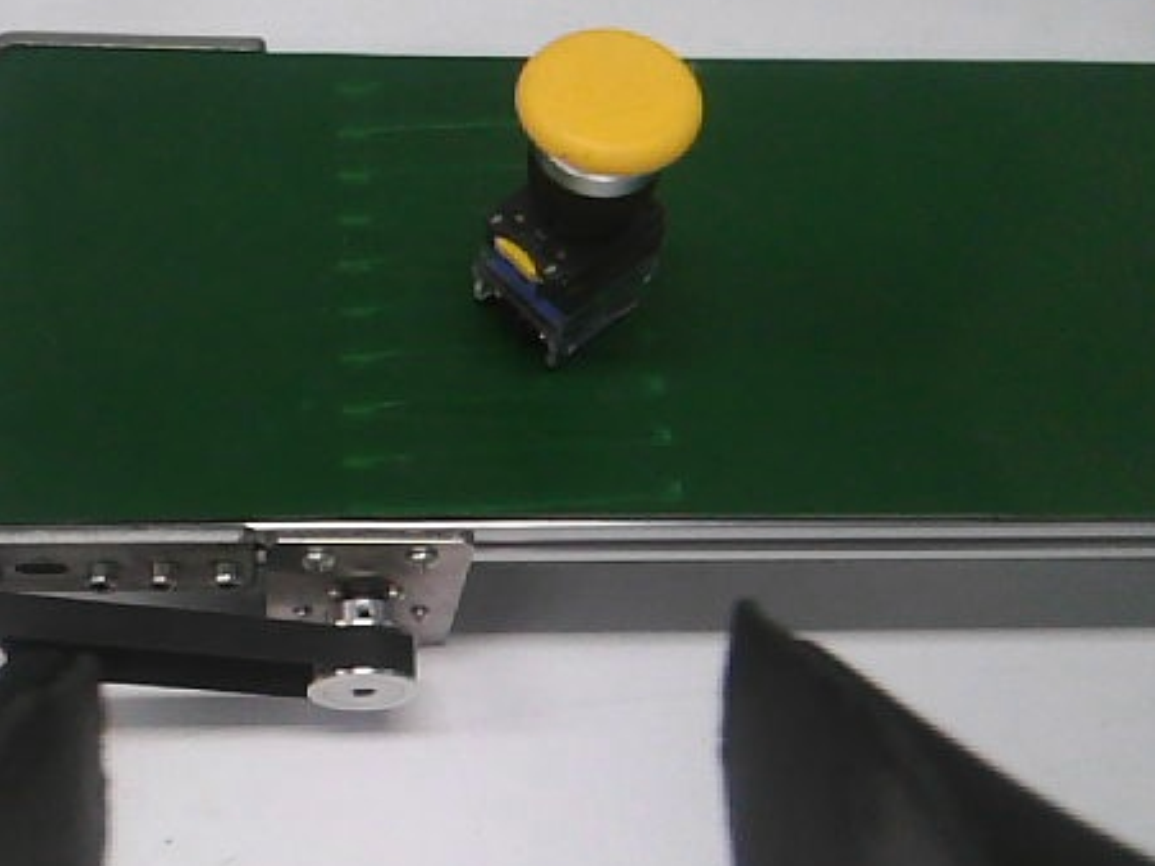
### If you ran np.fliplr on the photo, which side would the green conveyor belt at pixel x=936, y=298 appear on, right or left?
left

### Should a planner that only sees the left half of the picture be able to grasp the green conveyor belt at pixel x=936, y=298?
no

